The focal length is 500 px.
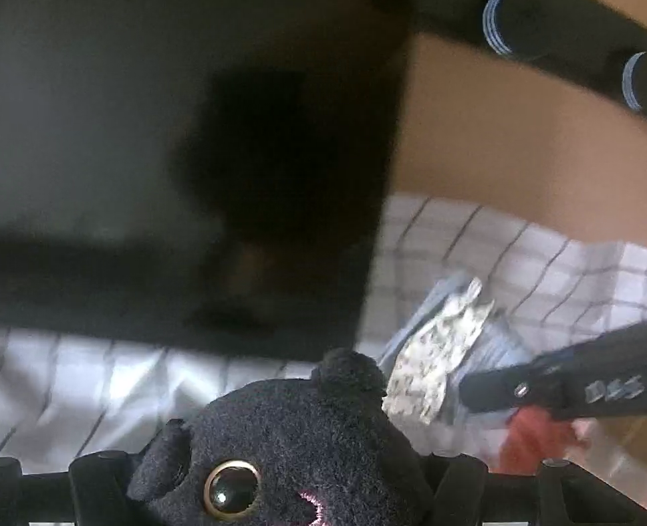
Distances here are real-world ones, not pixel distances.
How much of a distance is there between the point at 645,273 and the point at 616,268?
4.3 cm

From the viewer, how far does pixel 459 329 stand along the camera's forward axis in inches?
8.84

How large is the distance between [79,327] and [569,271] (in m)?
0.407

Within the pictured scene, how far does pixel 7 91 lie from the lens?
22.3 centimetres

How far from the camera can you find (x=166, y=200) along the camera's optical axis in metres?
0.260

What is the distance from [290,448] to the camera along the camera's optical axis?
7.7 cm

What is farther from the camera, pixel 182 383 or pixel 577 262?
pixel 577 262

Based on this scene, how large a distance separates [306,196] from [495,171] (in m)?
0.230

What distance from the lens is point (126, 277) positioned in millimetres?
270

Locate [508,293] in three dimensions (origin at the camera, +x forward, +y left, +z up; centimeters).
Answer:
(44.5, -17.3, -2.6)

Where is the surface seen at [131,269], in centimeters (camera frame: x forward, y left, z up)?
(26.9, 10.8, -0.2)

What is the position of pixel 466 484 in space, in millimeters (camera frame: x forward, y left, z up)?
(84, -27, -40)

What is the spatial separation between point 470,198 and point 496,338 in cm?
23.7

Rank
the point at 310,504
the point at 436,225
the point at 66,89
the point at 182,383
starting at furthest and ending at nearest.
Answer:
the point at 436,225
the point at 182,383
the point at 66,89
the point at 310,504

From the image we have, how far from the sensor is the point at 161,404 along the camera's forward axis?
1.091 feet

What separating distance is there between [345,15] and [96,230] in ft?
0.585

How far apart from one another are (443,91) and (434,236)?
0.122 meters

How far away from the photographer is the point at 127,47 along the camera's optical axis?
22.9 centimetres

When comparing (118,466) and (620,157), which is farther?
(620,157)

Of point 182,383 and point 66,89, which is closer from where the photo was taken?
point 66,89

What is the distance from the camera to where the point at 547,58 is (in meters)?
0.375

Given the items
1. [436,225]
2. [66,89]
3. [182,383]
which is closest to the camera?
[66,89]

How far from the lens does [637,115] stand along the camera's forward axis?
414 millimetres
